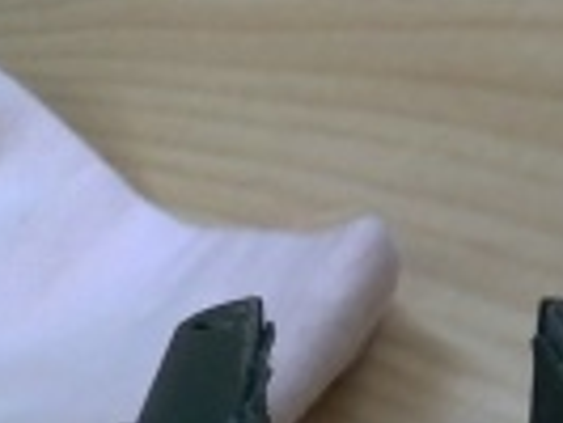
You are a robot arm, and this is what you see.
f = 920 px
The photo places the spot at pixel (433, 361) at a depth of 133 millimeters.
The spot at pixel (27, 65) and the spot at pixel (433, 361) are 132 millimeters apart.
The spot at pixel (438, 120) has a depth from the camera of 161 millimeters.
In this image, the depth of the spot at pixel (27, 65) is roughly 222 millimeters.
